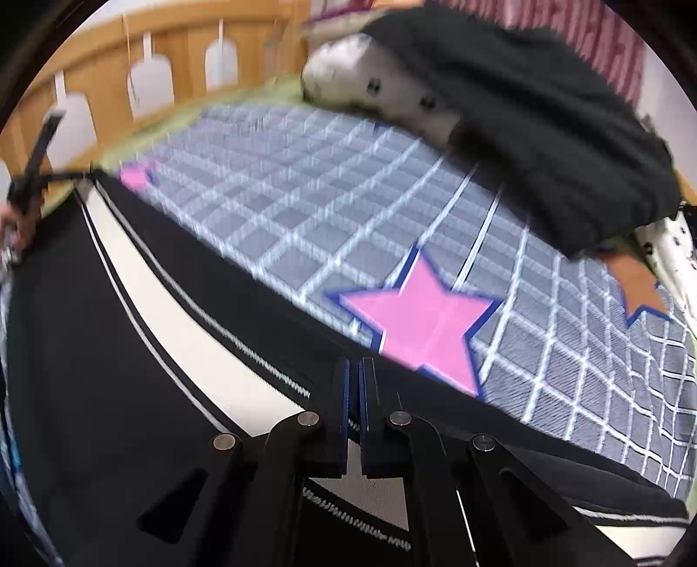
(1) I want to know how far the surface at column 138, row 349 is from the camera. In centimetres, please. Round it. Number only.
Solution: 13
(2) dist the surface at column 561, row 244 to the surface at column 143, row 344? In centimetres, please. Round it. Number only.
Solution: 37
(3) Let me know the depth of the surface at column 458, row 306. In centimetres, please. Round it. Number only.
Solution: 18
(4) Work out how far the surface at column 458, row 306 is from the surface at column 138, row 349. In centimetres, please. Round it. Number only.
Solution: 22
(5) What is the depth value of the surface at column 561, row 244? In centimetres, please. Round it. Number only.
Solution: 22
(6) Distance from camera to the surface at column 481, row 385: does it exceed 30 centimeters? Reply YES or NO.
Solution: NO
